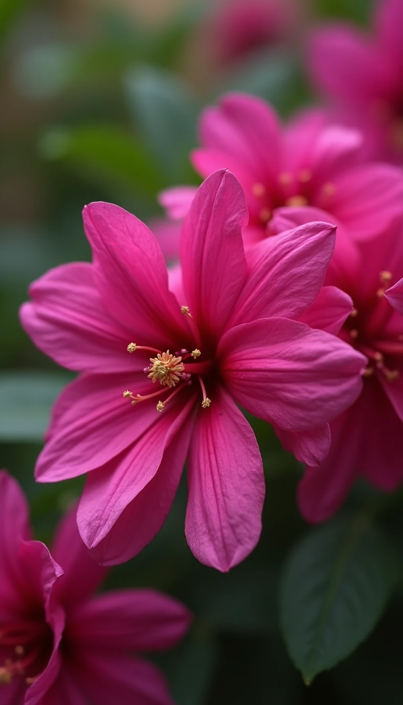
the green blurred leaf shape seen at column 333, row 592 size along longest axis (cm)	4.1
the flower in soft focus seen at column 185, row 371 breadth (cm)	8.4
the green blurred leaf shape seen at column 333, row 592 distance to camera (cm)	24.4
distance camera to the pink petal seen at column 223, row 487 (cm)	20.9
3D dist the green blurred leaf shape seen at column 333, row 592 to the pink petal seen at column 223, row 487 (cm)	5.3
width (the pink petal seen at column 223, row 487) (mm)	15
